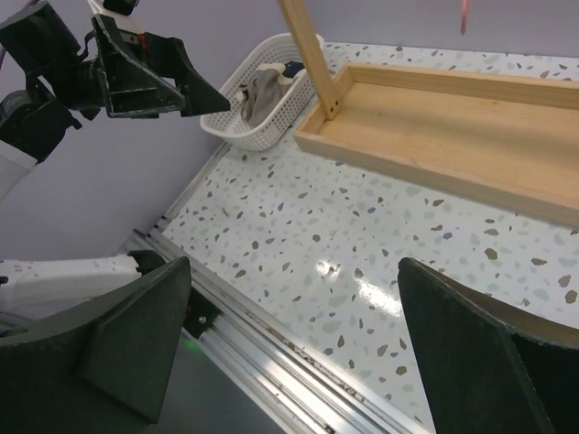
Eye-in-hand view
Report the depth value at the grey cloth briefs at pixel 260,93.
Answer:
Around 91.0 centimetres.
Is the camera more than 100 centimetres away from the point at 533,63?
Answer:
No
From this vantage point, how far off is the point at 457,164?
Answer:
Looks like 64.6 centimetres.
